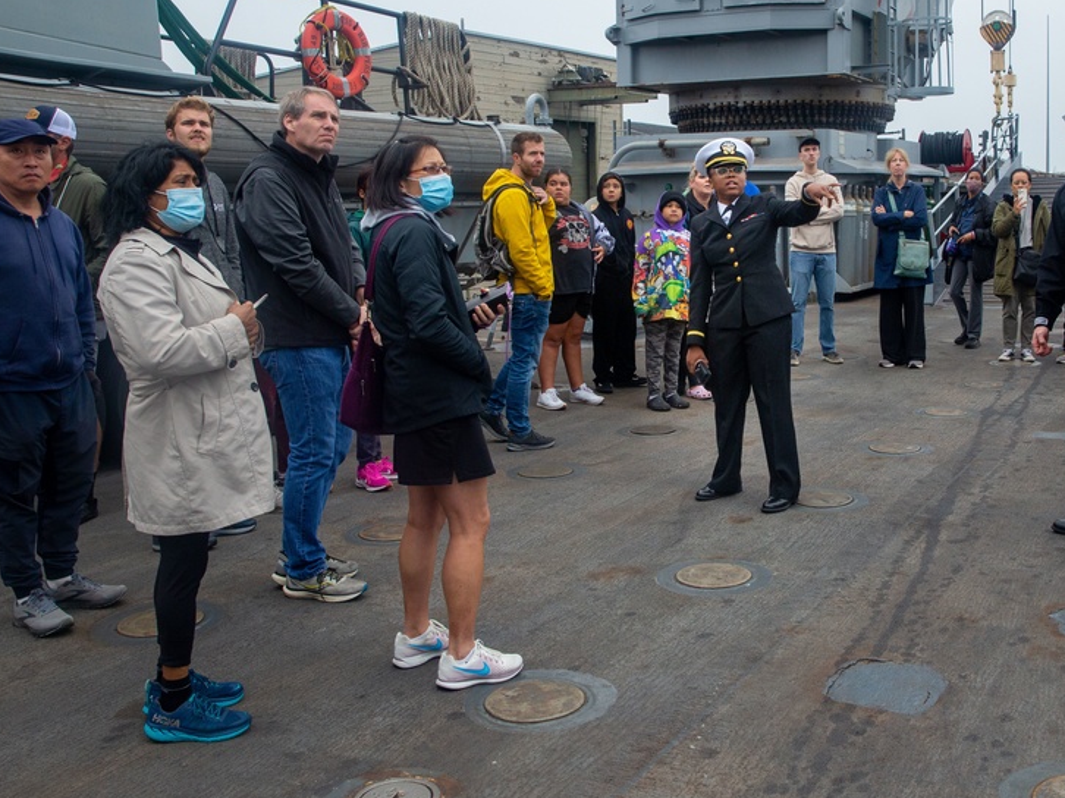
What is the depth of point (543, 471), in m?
6.45
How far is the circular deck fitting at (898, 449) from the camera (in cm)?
681.8
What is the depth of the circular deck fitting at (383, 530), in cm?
537.5
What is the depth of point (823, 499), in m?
5.74
